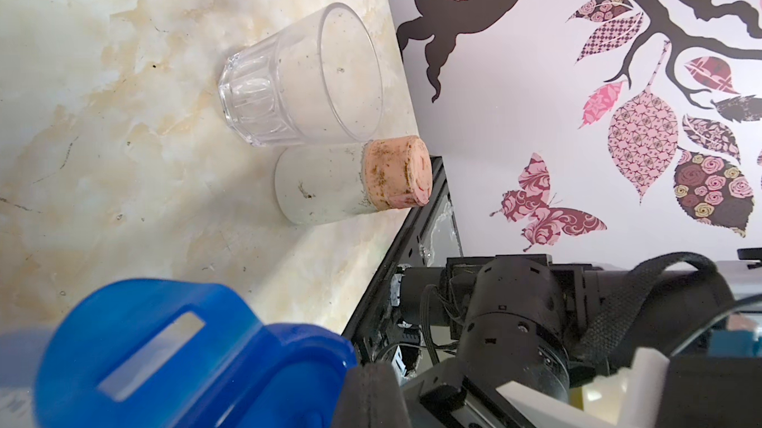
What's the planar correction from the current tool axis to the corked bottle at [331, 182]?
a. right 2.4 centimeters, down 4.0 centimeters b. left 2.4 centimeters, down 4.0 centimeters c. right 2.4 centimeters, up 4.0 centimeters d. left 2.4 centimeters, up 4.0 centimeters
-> b
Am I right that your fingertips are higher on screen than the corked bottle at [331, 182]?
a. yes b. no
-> b
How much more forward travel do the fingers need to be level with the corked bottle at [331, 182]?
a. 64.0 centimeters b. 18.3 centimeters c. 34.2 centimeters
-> b
